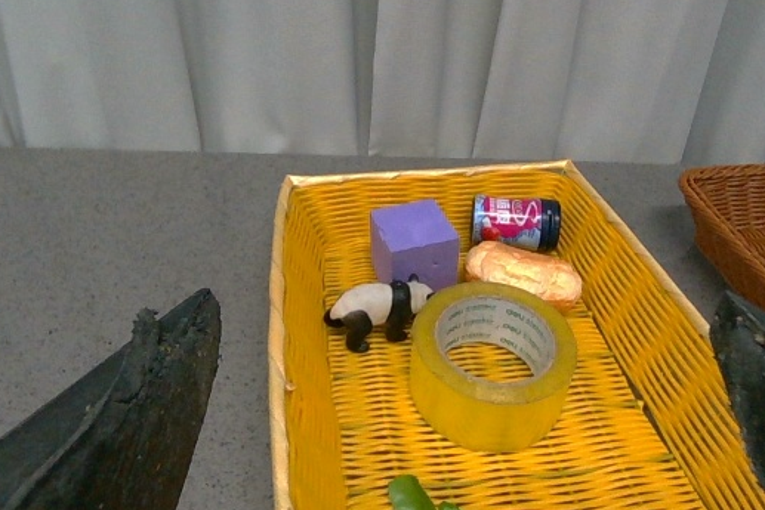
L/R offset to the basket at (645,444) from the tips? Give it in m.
Best guess: 0.149 m right.
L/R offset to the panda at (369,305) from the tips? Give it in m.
Best guess: 0.037 m left.
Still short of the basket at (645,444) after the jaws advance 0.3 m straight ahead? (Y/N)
N
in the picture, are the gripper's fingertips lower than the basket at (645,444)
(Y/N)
N.
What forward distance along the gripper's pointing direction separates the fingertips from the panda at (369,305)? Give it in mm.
Something like 258 mm.
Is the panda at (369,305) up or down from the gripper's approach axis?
Shift down.
